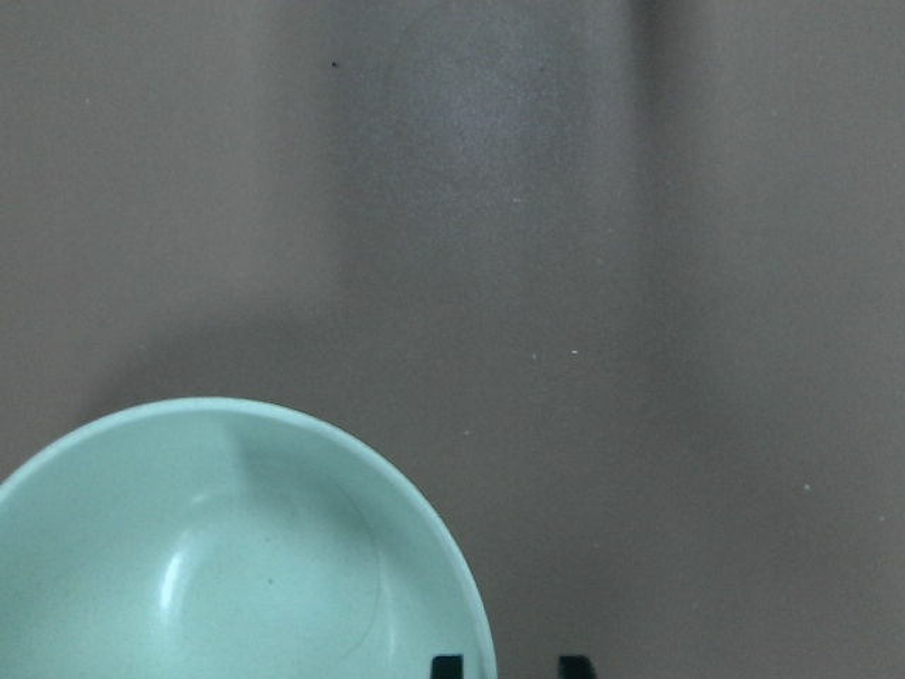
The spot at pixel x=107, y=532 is 2.5 centimeters above the work surface.
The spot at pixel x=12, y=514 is 4.9 centimeters above the work surface.
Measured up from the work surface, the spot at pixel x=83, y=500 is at 3.7 centimeters.
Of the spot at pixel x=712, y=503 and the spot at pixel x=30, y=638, the spot at pixel x=712, y=503 is lower.
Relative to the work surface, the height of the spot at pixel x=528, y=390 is 0.0 centimeters.
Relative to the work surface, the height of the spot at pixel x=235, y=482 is 1.6 centimeters.
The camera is 21.0 centimeters above the work surface.
